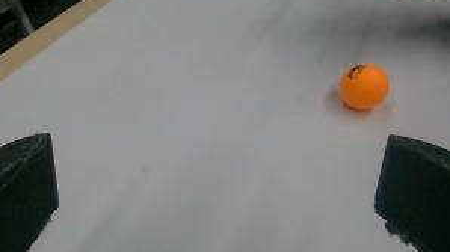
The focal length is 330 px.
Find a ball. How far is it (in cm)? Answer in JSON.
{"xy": [364, 86], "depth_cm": 28.0}
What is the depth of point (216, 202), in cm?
25.5
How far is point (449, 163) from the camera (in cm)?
7.0
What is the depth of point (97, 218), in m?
0.258
